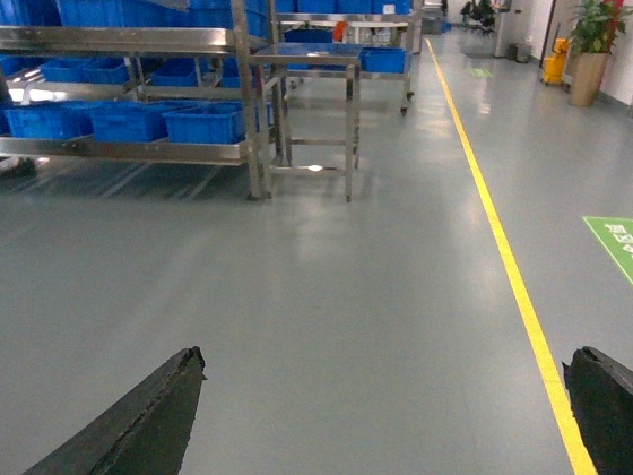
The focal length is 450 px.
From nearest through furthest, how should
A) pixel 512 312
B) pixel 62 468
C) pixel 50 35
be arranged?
pixel 62 468
pixel 512 312
pixel 50 35

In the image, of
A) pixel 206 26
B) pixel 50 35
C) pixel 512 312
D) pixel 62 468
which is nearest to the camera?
pixel 62 468

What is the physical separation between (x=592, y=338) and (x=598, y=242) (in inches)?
31.77

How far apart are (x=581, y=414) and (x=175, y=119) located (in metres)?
2.517

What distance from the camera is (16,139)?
2.558 meters

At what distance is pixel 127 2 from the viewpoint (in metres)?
2.240

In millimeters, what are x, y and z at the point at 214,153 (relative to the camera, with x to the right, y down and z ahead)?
(-532, -437, 2424)

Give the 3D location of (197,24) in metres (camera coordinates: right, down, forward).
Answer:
(-0.660, -1.185, 2.613)

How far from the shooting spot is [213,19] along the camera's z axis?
2.587 metres

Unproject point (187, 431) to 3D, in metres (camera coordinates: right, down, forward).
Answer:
(-0.026, 0.039, 0.091)

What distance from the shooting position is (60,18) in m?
2.478

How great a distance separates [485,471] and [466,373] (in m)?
0.343

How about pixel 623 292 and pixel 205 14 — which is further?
pixel 205 14

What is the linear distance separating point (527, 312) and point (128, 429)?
182.9 centimetres

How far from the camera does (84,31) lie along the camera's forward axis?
7.295 ft

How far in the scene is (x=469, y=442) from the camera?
119.5 cm

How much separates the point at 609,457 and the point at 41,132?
9.691ft

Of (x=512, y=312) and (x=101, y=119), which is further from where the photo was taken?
(x=101, y=119)

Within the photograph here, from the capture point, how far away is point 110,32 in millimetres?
2204

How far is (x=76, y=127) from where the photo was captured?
2613mm

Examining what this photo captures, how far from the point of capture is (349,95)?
92.70 inches

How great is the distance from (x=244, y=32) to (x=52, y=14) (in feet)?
3.362

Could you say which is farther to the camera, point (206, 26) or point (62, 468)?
point (206, 26)
